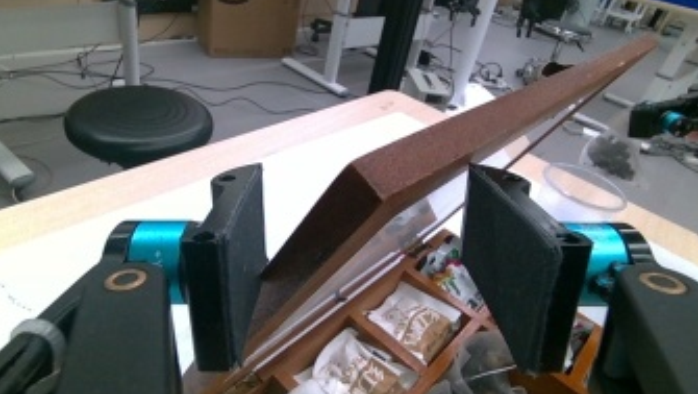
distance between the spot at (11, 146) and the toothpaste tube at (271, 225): no toothpaste tube visible
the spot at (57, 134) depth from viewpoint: 1.7 m
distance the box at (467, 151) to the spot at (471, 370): 0.2 m
